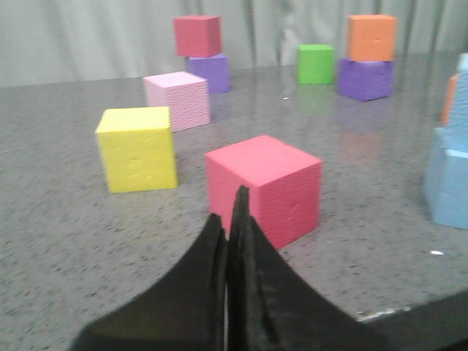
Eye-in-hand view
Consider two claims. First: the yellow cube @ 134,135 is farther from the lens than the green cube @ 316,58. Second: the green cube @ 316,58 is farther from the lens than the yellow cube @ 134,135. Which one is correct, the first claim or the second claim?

The second claim.

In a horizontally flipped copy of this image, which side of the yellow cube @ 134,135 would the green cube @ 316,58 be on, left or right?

Left.

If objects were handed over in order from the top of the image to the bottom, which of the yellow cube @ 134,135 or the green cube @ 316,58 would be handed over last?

The yellow cube.

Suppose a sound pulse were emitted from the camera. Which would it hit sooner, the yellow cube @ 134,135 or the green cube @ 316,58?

The yellow cube.

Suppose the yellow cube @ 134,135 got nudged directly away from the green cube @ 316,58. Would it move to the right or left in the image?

Left.

